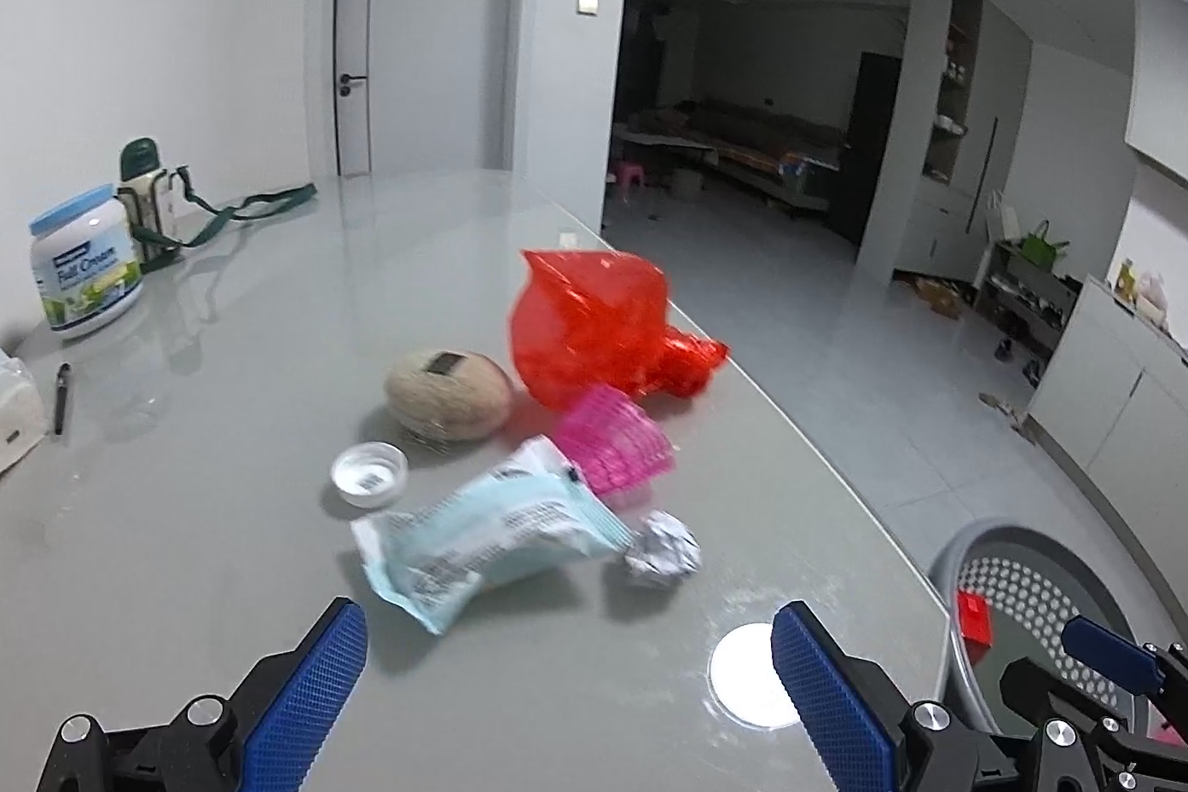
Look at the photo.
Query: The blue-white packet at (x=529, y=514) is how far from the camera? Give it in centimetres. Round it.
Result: 21 cm.
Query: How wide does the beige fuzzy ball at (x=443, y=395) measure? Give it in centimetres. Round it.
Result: 7 cm.
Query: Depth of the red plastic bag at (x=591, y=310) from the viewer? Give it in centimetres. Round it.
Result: 28 cm.
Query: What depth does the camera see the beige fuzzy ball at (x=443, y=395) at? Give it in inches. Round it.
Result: 11 in.
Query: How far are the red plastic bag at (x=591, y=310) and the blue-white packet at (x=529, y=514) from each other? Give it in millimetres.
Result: 130 mm.
